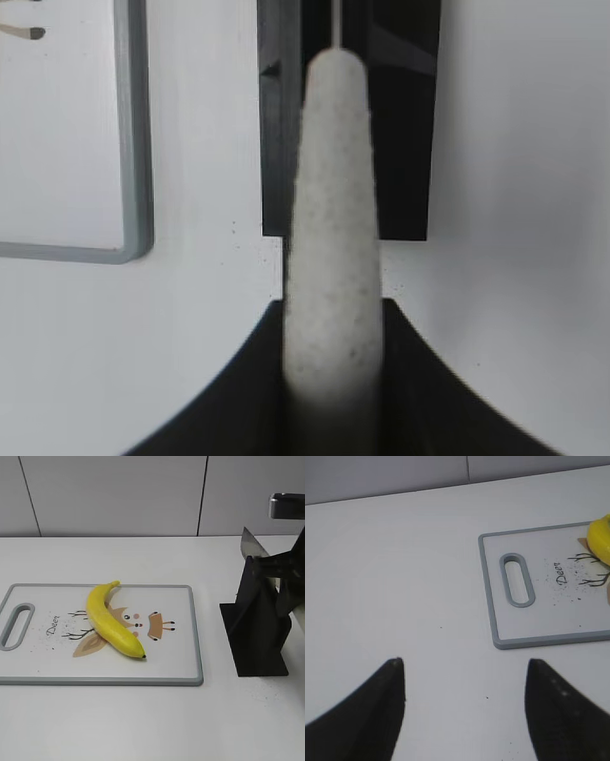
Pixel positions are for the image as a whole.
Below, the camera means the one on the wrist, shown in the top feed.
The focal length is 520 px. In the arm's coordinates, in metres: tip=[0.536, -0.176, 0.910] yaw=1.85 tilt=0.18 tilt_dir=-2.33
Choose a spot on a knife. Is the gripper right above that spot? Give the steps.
Knife: at (329, 201)
Going straight down, the gripper lands at: (334, 341)
Offset right in the picture ≈ 0.000 m
Offset up in the picture ≈ 0.036 m
Picture right, in the arm's axes = (cos(yaw), sin(yaw)) = (cos(1.85), sin(1.85)) = (-0.276, 0.961)
Picture up, in the arm's axes = (-sin(yaw), cos(yaw)) = (-0.961, -0.276)
Move = offset right · picture right + offset up · picture up = 0.000 · (-0.276, 0.961) + 0.036 · (-0.961, -0.276) = (-0.035, -0.010) m
Goal = tip + move = (0.536, -0.176) + (-0.035, -0.010) = (0.501, -0.186) m
Distance to move = √((-0.035)² + (-0.010)²) = 0.036 m
Lined up (within 0.02 m)? 0.036 ≥ 0.02, so no
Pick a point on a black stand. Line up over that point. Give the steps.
Black stand: at (402, 157)
Going straight down, the gripper lands at: (334, 341)
Offset right in the picture ≈ 0.021 m
Offset up in the picture ≈ 0.027 m
Picture right, in the arm's axes = (cos(yaw), sin(yaw)) = (cos(1.85), sin(1.85)) = (-0.276, 0.961)
Picture up, in the arm's axes = (-sin(yaw), cos(yaw)) = (-0.961, -0.276)
Move = offset right · picture right + offset up · picture up = 0.021 · (-0.276, 0.961) + 0.027 · (-0.961, -0.276) = (-0.032, 0.013) m
Goal = tip + move = (0.536, -0.176) + (-0.032, 0.013) = (0.504, -0.163) m
Distance to move = √((-0.032)² + 0.013²) = 0.035 m
Lined up to begin with (within 0.02 m)? 0.035 ≥ 0.02, so no
